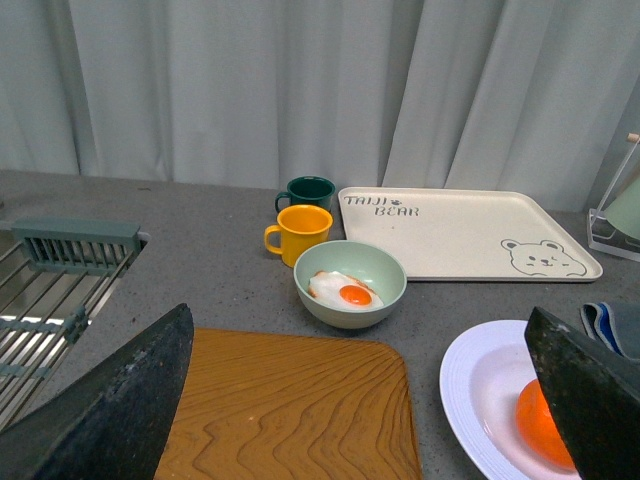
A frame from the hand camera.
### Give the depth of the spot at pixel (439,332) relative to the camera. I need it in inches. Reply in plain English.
From the lens, the spot at pixel (439,332) is about 19.1in away.

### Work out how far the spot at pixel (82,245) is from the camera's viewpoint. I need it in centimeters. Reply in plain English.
The range from the camera to the spot at pixel (82,245) is 63.2cm.

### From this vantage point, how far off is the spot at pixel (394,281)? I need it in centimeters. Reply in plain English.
The camera is separated from the spot at pixel (394,281) by 49.4cm.

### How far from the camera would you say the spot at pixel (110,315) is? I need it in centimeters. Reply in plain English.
The range from the camera to the spot at pixel (110,315) is 48.3cm.

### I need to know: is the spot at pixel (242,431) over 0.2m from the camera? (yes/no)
Yes

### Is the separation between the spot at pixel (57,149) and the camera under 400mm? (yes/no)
No

